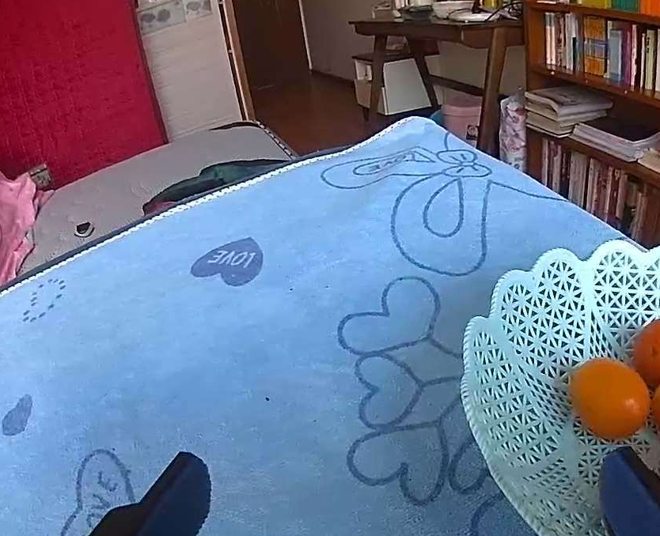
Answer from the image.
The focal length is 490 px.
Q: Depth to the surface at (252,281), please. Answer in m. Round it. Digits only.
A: 0.38
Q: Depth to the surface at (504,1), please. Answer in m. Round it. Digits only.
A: 1.95
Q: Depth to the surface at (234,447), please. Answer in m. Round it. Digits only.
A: 0.26
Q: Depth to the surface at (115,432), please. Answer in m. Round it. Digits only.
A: 0.28
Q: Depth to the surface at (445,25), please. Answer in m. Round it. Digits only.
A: 1.74
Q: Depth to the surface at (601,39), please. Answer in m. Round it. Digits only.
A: 1.36
